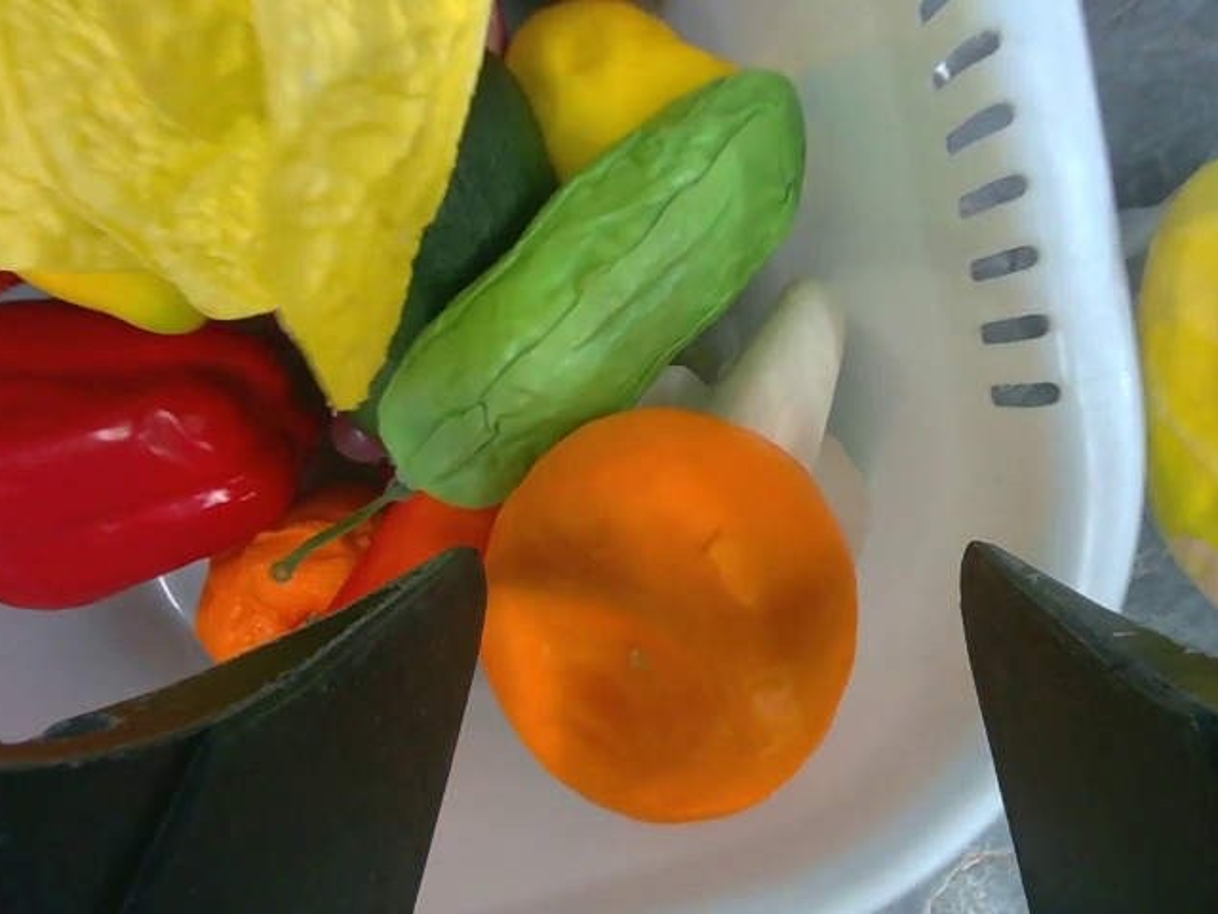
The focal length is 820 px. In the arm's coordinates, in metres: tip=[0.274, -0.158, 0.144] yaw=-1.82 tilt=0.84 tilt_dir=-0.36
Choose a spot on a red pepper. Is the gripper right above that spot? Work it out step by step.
Red pepper: at (84, 446)
Where the gripper would land: (719, 561)
Error right in the picture ≈ -0.138 m
Error up in the picture ≈ 0.020 m
Picture right, in the arm's axes = (cos(yaw), sin(yaw)) = (cos(-1.82), sin(-1.82)) = (-0.247, -0.969)
Picture up, in the arm's axes = (-sin(yaw), cos(yaw)) = (0.969, -0.247)
Move = error right × picture right + error up × picture up = -0.138 × (-0.247, -0.969) + 0.020 × (0.969, -0.247) = (0.053, 0.129) m
New position = tip + move = (0.274, -0.158) + (0.053, 0.129) = (0.327, -0.029) m
Length of the move = √(0.053² + 0.129²) = 0.139 m
Lined up (within 0.02 m)? 0.139 ≥ 0.02, so no
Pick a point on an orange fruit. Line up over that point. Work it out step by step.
Orange fruit: at (674, 631)
Where the gripper would land: (719, 561)
Error right in the picture ≈ -0.008 m
Error up in the picture ≈ -0.011 m
Picture right, in the arm's axes = (cos(yaw), sin(yaw)) = (cos(-1.82), sin(-1.82)) = (-0.247, -0.969)
Picture up, in the arm's axes = (-sin(yaw), cos(yaw)) = (0.969, -0.247)
Move = error right × picture right + error up × picture up = -0.008 × (-0.247, -0.969) + (-0.011) × (0.969, -0.247) = (-0.009, 0.010) m
New position = tip + move = (0.274, -0.158) + (-0.009, 0.010) = (0.265, -0.148) m
Length of the move = √((-0.009)² + 0.010²) = 0.013 m
Already lined up (within 0.02 m)? 0.013 < 0.02, so yes
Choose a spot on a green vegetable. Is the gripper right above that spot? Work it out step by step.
Green vegetable: at (596, 286)
Where the gripper would land: (719, 561)
Error right in the picture ≈ -0.023 m
Error up in the picture ≈ 0.052 m
Picture right, in the arm's axes = (cos(yaw), sin(yaw)) = (cos(-1.82), sin(-1.82)) = (-0.247, -0.969)
Picture up, in the arm's axes = (-sin(yaw), cos(yaw)) = (0.969, -0.247)
Move = error right × picture right + error up × picture up = -0.023 × (-0.247, -0.969) + 0.052 × (0.969, -0.247) = (0.056, 0.009) m
New position = tip + move = (0.274, -0.158) + (0.056, 0.009) = (0.330, -0.149) m
Length of the move = √(0.056² + 0.009²) = 0.057 m
Lined up (within 0.02 m)? 0.057 ≥ 0.02, so no
